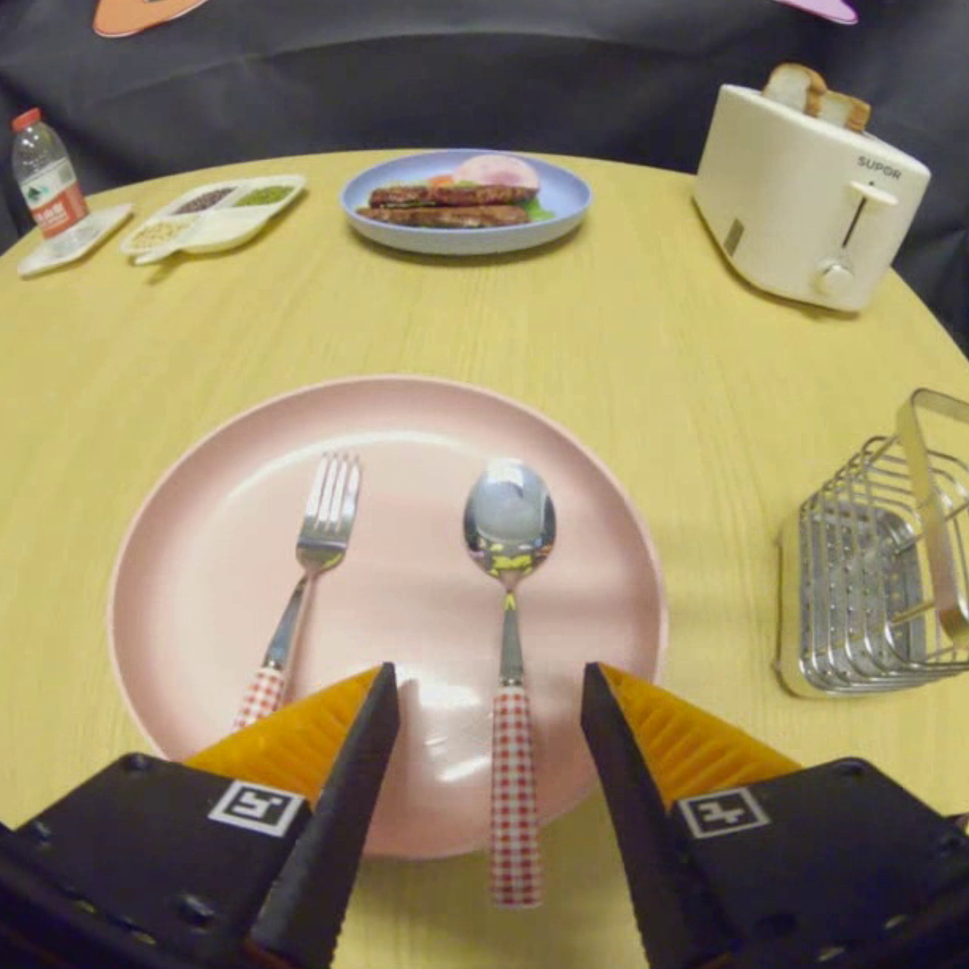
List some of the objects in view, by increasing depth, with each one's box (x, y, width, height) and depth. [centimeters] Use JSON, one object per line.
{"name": "pink plate", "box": [107, 376, 558, 482], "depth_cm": 17.2}
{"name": "metal fork", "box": [232, 452, 130, 278], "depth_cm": 19.6}
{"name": "white toaster", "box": [694, 85, 237, 226], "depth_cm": 25.7}
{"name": "white divided sauce dish", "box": [120, 174, 187, 92], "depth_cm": 34.6}
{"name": "blue plate", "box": [341, 149, 252, 107], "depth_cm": 38.6}

